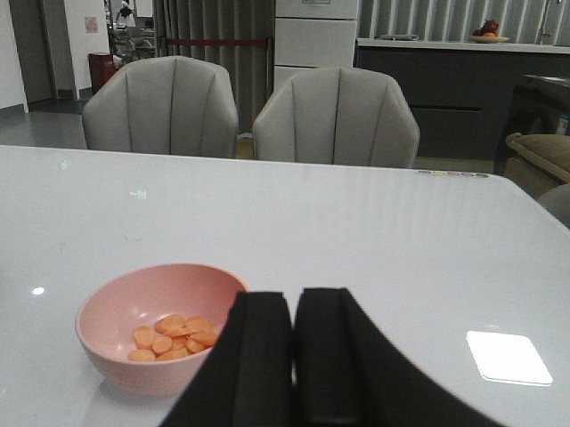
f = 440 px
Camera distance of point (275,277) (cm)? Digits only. 50.7
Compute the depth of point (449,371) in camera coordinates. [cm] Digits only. 37.6
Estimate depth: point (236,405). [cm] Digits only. 7.3
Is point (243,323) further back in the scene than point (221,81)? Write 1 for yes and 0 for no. 0
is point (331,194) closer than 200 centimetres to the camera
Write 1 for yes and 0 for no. 1
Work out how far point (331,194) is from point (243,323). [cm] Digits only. 66.2
